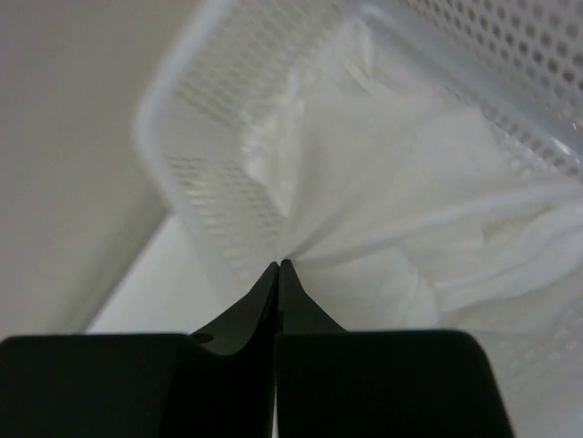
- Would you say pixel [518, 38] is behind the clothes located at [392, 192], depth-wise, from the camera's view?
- No
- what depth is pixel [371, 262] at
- 28.0 centimetres from the camera.
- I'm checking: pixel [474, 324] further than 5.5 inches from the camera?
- Yes
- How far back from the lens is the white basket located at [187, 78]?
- Approximately 28.5 centimetres.
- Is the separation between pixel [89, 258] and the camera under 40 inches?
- Yes
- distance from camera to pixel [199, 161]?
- It's about 30.5 centimetres away.
